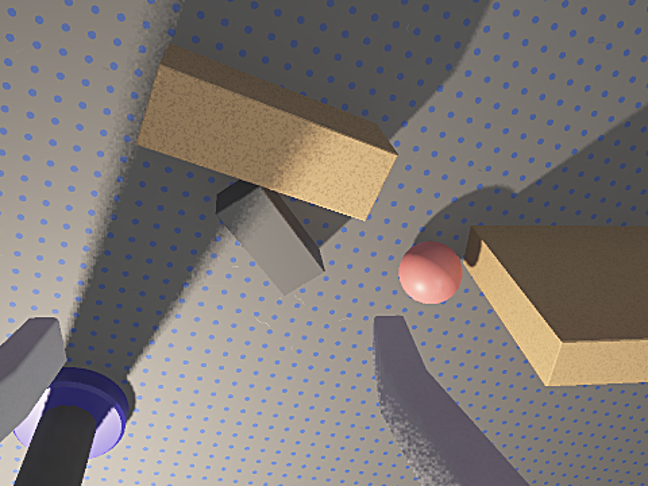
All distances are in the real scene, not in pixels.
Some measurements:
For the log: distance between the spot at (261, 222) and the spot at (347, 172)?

0.076 m

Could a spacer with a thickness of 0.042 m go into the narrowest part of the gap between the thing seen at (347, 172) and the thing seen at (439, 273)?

Yes

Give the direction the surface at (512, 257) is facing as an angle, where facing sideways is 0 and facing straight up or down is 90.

0°

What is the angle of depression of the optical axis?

60°

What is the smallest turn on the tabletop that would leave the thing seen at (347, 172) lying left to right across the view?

23°

